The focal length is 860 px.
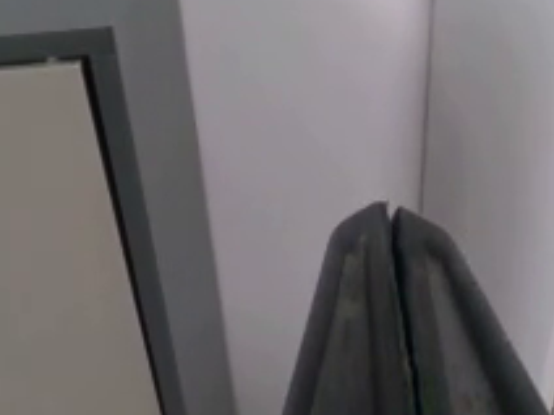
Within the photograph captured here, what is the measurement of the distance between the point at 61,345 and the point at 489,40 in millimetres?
292

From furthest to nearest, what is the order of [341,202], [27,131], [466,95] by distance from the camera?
1. [341,202]
2. [466,95]
3. [27,131]

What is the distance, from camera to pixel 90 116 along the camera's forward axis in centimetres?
33.7

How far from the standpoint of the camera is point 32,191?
1.174 feet

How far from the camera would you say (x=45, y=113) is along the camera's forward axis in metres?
0.336

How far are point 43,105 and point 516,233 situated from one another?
264 mm

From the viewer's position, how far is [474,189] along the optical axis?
1.852 ft

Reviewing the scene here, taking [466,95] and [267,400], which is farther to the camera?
[267,400]

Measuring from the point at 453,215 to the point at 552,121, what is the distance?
23.7 centimetres

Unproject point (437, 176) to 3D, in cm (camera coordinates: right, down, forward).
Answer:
(12.6, -2.4, 68.3)

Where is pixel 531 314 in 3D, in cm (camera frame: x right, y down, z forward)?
(13.5, 5.7, 45.3)

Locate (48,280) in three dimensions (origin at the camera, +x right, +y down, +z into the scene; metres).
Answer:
(-0.101, 0.033, 0.387)

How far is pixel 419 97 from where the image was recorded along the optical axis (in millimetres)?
709

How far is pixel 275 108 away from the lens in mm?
707

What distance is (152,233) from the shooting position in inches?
14.83

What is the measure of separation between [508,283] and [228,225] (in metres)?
0.334

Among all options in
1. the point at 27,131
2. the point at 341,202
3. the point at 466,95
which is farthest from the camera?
the point at 341,202

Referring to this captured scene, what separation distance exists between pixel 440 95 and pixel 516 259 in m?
0.206

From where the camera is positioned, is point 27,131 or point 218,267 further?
point 218,267

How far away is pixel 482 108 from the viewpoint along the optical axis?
53.5cm

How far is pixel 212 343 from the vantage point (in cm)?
65.4

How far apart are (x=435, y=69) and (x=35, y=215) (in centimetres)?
38.8

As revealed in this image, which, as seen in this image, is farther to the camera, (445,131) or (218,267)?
(218,267)
